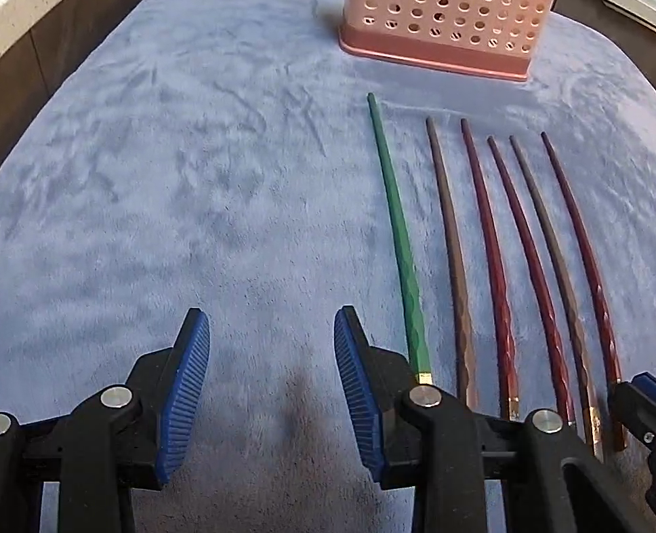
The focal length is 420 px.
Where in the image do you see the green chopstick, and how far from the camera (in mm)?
(400,243), 215 mm

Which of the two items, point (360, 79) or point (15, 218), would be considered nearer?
point (15, 218)

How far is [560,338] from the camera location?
201 mm

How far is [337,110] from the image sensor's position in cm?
27.0

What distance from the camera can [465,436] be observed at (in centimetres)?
7.2

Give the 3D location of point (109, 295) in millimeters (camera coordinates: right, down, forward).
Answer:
(-101, 16, 177)

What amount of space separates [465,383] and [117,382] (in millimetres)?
152

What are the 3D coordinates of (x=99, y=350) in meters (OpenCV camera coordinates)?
(-0.099, 0.040, 0.163)

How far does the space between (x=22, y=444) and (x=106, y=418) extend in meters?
0.020

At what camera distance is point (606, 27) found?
70.6cm

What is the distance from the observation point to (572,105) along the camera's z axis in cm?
32.8

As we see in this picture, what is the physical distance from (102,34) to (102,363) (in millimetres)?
444

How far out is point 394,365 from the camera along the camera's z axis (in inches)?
3.83

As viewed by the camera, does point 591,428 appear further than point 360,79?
No

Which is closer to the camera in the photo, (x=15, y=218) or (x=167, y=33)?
(x=15, y=218)

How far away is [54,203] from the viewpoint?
19.7 cm

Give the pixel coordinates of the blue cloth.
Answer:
(160, 174)

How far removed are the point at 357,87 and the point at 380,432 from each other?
26.7 centimetres

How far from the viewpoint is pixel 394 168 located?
0.247 meters
